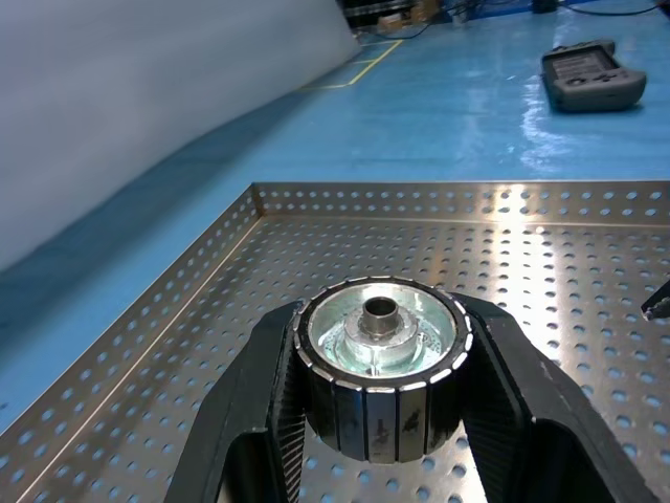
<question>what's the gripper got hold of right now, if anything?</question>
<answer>a round black and silver metal part</answer>
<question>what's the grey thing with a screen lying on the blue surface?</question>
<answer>It looks like a handheld electronic device, maybe a controller or meter.</answer>
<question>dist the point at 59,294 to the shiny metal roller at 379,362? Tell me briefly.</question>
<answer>Best guess: 44.6 centimetres.</answer>
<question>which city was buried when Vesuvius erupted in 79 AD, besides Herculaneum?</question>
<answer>Pompeii was buried in that eruption.</answer>
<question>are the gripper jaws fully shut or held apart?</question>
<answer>They're held apart, partly open around a part.</answer>
